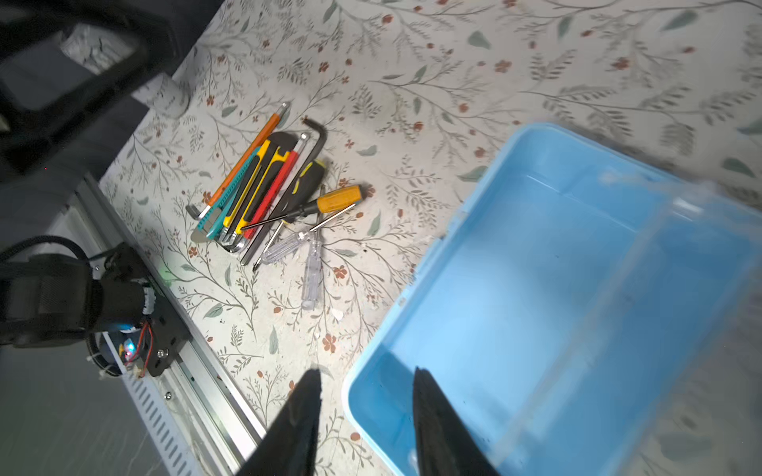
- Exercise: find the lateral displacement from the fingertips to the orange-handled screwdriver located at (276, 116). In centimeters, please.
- 12.5 cm to the left
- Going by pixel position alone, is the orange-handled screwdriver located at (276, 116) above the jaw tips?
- yes
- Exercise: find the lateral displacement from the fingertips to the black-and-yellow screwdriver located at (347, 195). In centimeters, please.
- 1.9 cm to the left
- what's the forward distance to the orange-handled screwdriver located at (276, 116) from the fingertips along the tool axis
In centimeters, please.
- about 35.0 cm
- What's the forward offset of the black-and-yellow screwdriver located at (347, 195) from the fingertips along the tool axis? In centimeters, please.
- about 23.1 cm
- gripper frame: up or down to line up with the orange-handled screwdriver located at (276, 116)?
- up
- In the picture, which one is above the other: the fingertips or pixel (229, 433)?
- the fingertips
